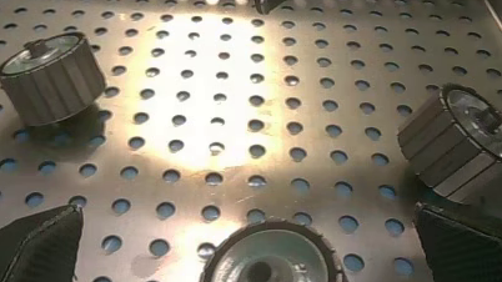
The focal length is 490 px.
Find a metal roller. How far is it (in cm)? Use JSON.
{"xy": [460, 144], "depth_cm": 14.9}
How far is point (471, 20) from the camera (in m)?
0.249
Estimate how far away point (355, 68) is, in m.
0.222
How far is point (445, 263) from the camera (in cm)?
9.0
